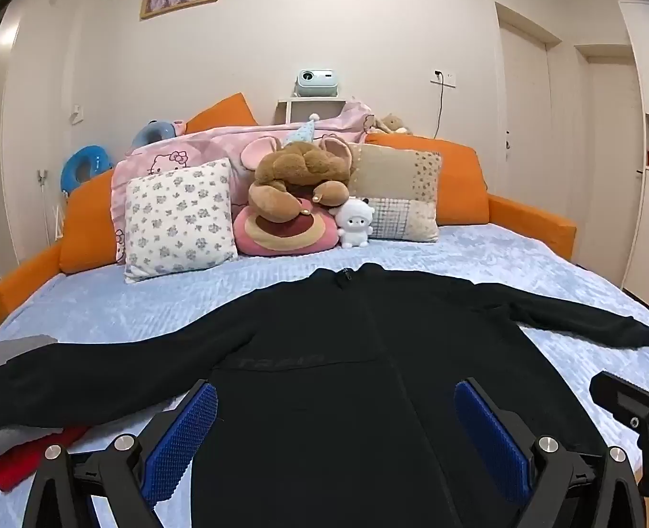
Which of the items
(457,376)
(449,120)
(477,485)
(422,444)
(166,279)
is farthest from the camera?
(449,120)

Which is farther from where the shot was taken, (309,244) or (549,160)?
(549,160)

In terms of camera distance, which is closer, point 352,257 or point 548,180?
point 352,257

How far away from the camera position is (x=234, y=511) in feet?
0.679

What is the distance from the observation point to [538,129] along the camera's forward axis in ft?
5.288

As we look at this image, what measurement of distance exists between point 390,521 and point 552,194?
2551 millimetres

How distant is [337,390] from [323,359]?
67 mm

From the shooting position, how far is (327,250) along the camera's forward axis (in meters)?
0.969

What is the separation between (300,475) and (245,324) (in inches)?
12.00

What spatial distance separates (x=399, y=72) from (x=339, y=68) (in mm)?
317

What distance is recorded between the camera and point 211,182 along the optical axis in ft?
3.035

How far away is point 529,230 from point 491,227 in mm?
188

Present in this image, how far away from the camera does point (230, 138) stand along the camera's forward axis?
1019 millimetres

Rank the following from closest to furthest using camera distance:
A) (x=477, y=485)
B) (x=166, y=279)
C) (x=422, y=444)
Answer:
(x=477, y=485) < (x=422, y=444) < (x=166, y=279)

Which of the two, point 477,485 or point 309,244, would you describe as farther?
point 309,244

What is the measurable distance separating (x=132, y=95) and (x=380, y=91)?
4.121ft

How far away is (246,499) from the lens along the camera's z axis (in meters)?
0.221

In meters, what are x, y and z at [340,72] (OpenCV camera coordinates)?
(0.070, -0.962, 1.241)

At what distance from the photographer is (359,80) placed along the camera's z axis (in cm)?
126.8

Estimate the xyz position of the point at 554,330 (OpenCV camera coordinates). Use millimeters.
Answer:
(462, 118, 445)

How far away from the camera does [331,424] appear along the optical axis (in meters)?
0.314

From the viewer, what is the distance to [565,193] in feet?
6.020

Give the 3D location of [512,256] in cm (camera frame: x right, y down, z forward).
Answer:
(61.6, -4.0, 82.6)
